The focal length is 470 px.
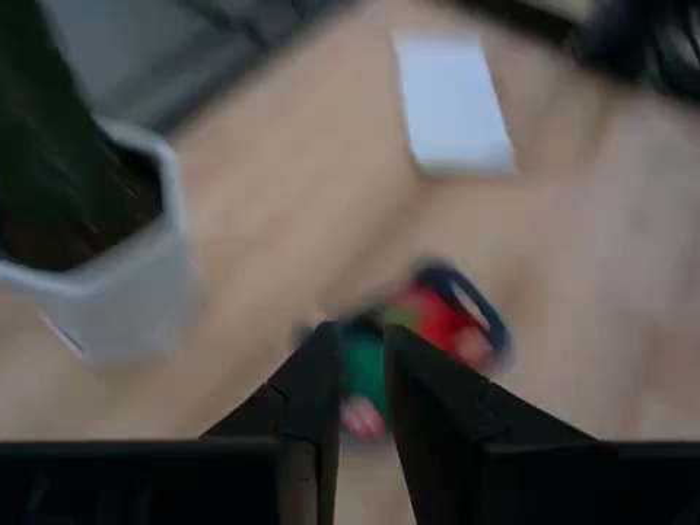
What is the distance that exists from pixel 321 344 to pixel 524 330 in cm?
38.1

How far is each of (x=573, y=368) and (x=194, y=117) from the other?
46.4 cm

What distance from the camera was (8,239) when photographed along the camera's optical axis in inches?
10.88

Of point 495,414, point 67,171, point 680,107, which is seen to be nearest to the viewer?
point 495,414

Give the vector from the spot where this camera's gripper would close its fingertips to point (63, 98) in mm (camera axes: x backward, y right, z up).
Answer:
(-114, -145, 102)

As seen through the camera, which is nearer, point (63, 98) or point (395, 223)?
point (63, 98)

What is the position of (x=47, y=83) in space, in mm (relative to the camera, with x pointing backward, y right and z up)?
(-211, -142, 84)

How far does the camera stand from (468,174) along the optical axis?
20.81 inches

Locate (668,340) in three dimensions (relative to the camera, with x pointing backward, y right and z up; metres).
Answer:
(-0.447, 0.290, -0.071)

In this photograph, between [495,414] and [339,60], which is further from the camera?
[339,60]

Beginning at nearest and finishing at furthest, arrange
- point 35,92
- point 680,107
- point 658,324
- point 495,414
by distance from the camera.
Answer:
point 495,414 < point 35,92 < point 658,324 < point 680,107

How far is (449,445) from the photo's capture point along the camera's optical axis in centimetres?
6.8

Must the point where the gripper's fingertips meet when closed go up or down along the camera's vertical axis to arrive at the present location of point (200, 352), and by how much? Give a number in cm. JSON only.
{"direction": "down", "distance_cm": 5.4}

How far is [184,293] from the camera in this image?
38.5 centimetres

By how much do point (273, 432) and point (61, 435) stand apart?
360mm

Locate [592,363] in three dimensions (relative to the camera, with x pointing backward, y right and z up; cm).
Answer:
(-42.5, 21.2, -8.9)

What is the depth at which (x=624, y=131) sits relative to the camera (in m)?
0.601

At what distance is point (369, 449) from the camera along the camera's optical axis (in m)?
0.361

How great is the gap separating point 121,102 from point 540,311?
0.545 metres

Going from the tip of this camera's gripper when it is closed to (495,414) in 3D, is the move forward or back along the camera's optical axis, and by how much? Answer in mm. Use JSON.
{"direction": "back", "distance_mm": 44}

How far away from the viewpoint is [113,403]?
0.353 meters

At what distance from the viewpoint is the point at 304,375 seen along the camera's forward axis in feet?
0.253

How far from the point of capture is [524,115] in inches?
23.41

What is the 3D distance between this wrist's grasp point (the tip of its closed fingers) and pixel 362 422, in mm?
238

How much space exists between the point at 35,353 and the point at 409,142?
420mm

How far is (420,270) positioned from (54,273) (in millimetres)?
271

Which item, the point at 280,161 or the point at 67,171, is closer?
the point at 67,171
